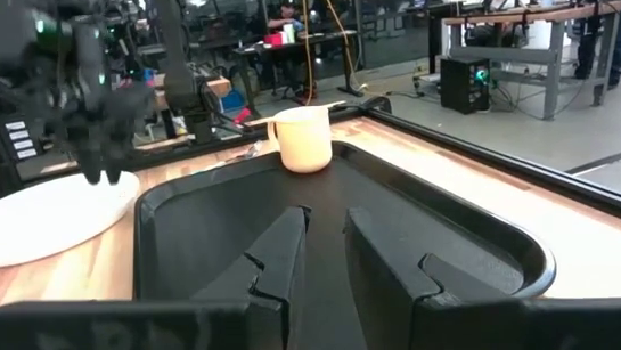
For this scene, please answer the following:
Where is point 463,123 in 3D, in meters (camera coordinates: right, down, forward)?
(1.358, -0.460, 3.332)

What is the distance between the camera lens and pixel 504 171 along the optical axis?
0.514 m

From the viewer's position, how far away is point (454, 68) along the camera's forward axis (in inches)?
139.46

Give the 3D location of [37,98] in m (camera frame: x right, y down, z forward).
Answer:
(-0.304, -0.085, 0.394)

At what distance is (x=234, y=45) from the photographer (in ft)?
15.431

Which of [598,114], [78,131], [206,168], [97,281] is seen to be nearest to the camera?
[97,281]

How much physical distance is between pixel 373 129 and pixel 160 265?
503mm

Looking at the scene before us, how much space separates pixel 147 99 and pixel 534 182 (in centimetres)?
48.9

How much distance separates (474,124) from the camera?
326.0 cm

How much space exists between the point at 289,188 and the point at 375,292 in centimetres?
46.9

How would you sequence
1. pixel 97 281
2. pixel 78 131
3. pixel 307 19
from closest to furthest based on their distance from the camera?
pixel 97 281 < pixel 78 131 < pixel 307 19

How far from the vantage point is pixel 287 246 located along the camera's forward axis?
7.8cm

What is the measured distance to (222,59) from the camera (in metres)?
4.735

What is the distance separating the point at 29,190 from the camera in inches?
23.18

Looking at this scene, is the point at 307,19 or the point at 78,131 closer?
the point at 78,131

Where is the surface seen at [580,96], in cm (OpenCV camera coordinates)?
(257.1, -75.1, 356.8)

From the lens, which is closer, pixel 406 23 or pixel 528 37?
pixel 528 37

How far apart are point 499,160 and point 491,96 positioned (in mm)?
3526

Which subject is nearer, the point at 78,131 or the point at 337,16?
the point at 78,131

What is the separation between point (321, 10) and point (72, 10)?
4.816 m

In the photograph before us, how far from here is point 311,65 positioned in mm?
4800

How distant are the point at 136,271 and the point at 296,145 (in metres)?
0.287

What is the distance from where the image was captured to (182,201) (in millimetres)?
560
